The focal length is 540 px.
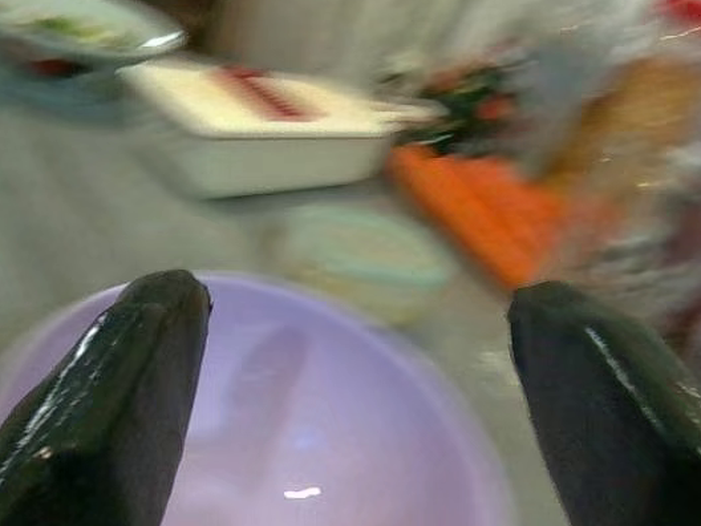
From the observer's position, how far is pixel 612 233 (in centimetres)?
25.7

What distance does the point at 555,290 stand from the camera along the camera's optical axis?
9.2 centimetres

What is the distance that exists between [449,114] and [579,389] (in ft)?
1.668

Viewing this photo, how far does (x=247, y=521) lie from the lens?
17.8 centimetres

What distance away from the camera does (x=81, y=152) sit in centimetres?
33.9

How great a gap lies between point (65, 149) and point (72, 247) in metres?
0.105

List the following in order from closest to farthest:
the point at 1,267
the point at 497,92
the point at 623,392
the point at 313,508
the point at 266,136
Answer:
the point at 623,392
the point at 313,508
the point at 1,267
the point at 266,136
the point at 497,92

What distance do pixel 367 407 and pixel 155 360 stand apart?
0.413ft

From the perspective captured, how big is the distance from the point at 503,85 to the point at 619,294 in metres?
0.346

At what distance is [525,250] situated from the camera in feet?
1.313

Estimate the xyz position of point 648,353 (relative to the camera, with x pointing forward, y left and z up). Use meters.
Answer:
(0.069, -0.037, -0.011)

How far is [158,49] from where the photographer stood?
0.427m

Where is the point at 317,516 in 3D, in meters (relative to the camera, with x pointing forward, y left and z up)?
(0.185, 0.012, -0.088)

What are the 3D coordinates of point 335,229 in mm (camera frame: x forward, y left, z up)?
(285, 9, 18)

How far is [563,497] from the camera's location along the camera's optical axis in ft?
0.260

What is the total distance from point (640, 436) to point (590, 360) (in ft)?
0.038

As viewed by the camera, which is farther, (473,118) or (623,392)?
(473,118)

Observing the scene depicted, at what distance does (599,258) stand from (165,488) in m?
0.240

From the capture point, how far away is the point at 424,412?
0.569 ft

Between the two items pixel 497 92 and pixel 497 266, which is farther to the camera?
pixel 497 92

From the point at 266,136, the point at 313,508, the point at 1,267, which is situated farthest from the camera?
the point at 266,136

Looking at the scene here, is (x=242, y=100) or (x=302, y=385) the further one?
(x=242, y=100)

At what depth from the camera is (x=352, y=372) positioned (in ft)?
0.611
